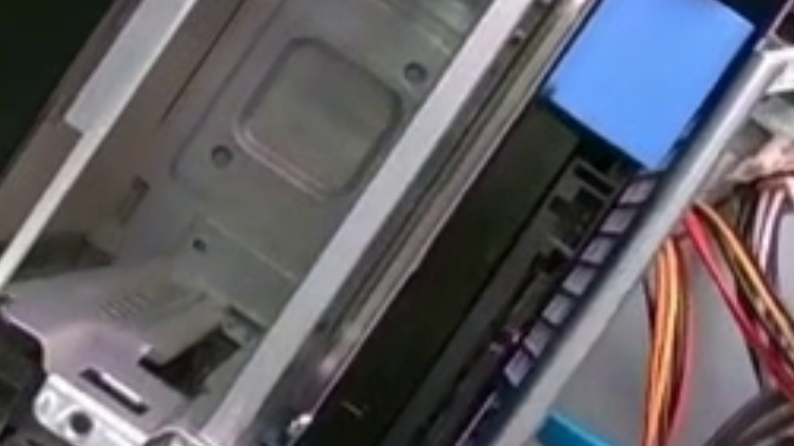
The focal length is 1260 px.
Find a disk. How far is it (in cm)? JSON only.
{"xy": [460, 333], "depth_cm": 19.0}
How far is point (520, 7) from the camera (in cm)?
18.9
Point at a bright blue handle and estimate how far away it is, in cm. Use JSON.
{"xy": [650, 49], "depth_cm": 18.5}
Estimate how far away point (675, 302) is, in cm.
29.9
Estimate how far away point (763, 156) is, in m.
0.324
